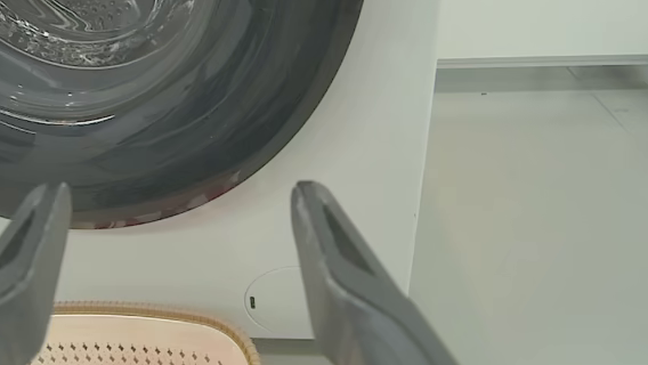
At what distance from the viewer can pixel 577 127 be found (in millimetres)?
1104

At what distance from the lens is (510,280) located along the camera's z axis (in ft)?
2.506

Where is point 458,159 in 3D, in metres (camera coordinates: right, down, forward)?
(0.223, -0.039, 1.025)

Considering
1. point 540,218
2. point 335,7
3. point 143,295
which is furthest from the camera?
point 540,218

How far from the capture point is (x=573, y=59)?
116.1 centimetres

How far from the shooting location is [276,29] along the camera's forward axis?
0.423 meters

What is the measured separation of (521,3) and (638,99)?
30.3 centimetres

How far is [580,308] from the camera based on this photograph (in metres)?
0.724

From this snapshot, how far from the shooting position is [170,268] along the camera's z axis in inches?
21.98

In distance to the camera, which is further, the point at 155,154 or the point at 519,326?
the point at 519,326

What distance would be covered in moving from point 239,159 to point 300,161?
2.41 inches

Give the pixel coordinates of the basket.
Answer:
[121, 357]

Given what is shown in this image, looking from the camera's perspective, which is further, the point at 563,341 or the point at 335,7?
the point at 563,341

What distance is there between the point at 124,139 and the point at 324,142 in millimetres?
172

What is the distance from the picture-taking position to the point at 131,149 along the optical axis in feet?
1.503

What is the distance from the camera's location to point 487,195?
0.926 meters

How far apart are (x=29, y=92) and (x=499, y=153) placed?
0.795 m

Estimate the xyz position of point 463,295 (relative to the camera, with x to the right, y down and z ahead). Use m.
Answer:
(0.168, 0.141, 0.740)
